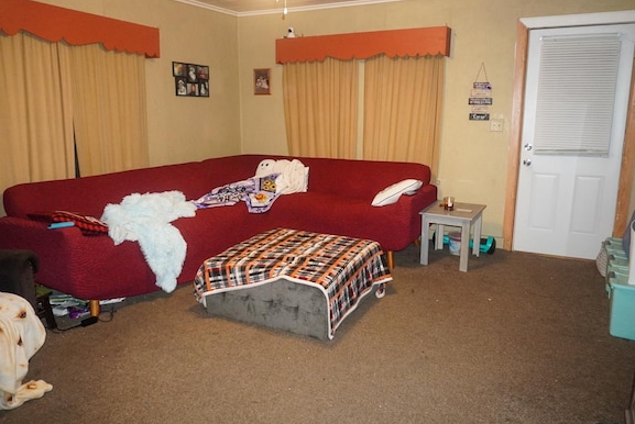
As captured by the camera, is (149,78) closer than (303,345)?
No

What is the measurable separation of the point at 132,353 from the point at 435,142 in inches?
129

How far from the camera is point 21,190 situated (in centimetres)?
315

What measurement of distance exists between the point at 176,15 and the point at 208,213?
222 centimetres

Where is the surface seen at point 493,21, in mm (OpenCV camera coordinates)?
(1619, -1755, 4094)

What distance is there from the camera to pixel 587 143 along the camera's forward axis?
12.9ft

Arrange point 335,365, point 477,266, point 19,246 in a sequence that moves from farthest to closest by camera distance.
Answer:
1. point 477,266
2. point 19,246
3. point 335,365

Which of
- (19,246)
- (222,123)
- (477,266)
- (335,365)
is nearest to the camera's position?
(335,365)

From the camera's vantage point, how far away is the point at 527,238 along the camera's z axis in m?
4.32

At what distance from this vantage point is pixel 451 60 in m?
4.33

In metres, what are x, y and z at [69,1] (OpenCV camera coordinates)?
(-1.96, -1.67, 3.59)

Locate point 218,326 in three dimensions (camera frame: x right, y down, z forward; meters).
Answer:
(-0.62, 0.72, 2.86)

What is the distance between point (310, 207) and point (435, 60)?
1870mm

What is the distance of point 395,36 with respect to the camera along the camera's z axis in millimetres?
4347

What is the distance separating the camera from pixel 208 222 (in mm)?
3542

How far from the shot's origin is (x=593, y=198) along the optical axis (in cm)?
398

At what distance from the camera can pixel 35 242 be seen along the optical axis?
2909 mm

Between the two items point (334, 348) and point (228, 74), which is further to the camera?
point (228, 74)

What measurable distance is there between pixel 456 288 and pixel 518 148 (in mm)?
1619

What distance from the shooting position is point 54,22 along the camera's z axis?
3.40 m

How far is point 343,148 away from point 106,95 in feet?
7.72

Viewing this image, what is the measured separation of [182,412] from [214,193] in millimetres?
2424

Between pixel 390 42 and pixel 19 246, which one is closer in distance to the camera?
pixel 19 246
